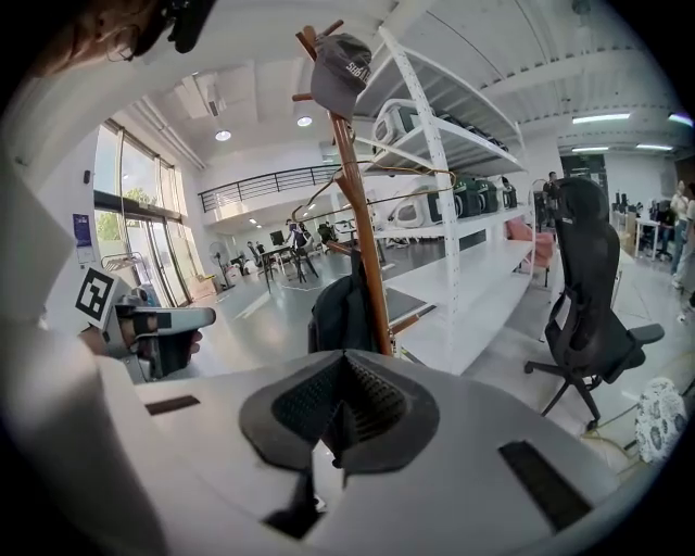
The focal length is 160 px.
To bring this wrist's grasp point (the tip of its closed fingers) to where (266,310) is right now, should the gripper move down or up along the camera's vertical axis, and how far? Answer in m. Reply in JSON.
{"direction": "down", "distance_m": 0.505}

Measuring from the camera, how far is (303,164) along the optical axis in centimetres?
582.1

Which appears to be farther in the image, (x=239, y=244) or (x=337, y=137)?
(x=239, y=244)

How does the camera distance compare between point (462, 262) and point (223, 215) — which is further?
point (223, 215)

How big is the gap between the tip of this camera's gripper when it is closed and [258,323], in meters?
2.26

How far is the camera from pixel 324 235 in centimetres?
613.1

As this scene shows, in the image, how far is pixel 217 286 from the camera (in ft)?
13.54

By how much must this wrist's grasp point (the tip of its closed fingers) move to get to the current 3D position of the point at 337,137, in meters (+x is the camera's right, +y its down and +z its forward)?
(-0.014, -0.345, 0.185)

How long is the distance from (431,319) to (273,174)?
6968 mm

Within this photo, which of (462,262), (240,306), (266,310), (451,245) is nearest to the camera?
(451,245)

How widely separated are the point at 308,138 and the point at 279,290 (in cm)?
637.7

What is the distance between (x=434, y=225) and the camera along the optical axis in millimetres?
717

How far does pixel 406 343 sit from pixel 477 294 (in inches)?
26.38

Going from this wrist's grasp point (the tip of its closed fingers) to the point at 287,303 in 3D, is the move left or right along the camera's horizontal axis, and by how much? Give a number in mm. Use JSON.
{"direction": "left", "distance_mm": 900}

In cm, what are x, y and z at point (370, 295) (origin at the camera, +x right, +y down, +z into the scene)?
(5.4, 5.1, 36.7)

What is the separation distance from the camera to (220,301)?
3.27 meters

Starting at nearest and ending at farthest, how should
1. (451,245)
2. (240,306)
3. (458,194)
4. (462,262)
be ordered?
(451,245)
(458,194)
(462,262)
(240,306)

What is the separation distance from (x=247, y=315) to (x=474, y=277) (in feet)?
9.22

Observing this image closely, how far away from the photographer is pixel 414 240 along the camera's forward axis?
421.3cm

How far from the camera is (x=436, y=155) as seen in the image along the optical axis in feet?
1.52

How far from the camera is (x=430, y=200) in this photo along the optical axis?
698 mm

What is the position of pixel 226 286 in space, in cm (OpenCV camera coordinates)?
(-385.4, 41.1, 454.1)

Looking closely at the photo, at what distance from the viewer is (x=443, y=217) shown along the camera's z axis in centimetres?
53.3

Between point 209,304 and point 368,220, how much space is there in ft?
14.87

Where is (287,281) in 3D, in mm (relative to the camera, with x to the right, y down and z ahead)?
(-1304, 185, 3442)

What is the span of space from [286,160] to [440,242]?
6295 millimetres

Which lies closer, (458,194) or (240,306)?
(458,194)
